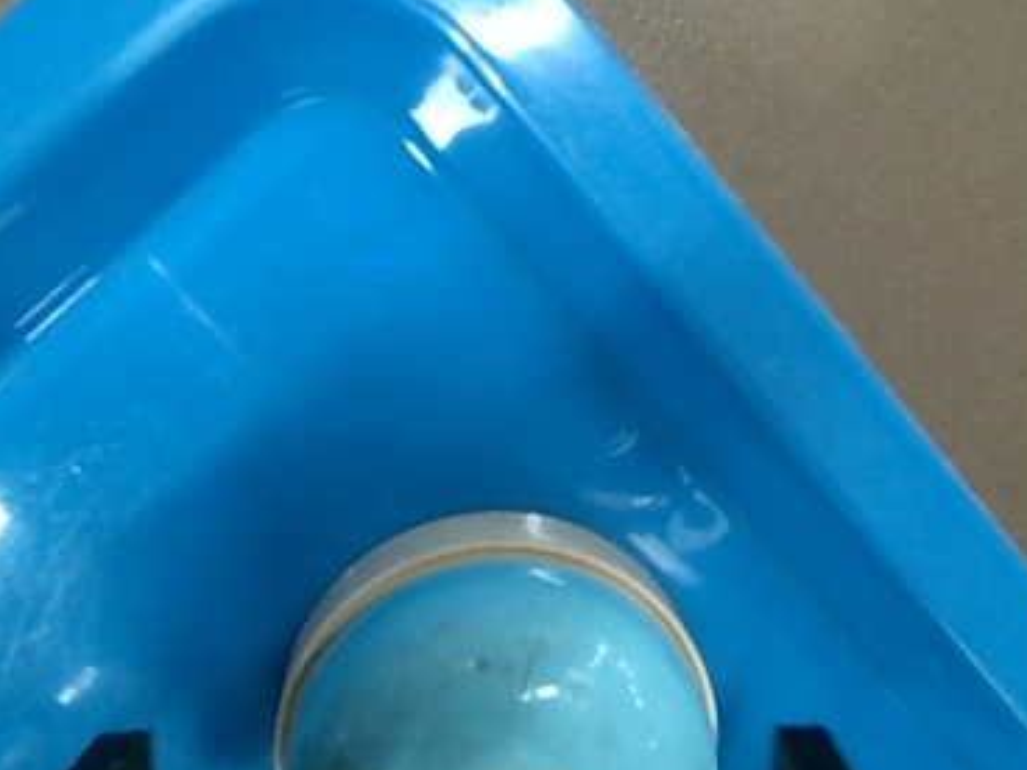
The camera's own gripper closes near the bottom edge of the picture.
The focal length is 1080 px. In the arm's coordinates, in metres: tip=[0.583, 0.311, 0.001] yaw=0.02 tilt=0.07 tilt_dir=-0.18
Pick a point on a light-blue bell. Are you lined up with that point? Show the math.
Light-blue bell: pixel (503, 763)
Where the gripper would land: (462, 751)
Error right in the picture ≈ 0.005 m
Error up in the picture ≈ 0.016 m
Picture right, in the arm's axes = (cos(yaw), sin(yaw)) = (cos(0.02), sin(0.02)) = (1.000, 0.020)
Picture up, in the arm's axes = (-sin(yaw), cos(yaw)) = (-0.020, 1.000)
Move = error right × picture right + error up × picture up = 0.005 × (1.000, 0.020) + 0.016 × (-0.020, 1.000) = (0.005, 0.016) m
Target = tip + move = (0.583, 0.311) + (0.005, 0.016) = (0.588, 0.327) m
Distance to move = √(0.005² + 0.016²) = 0.017 m
Lined up (within 0.02 m)? 0.017 < 0.02, so yes
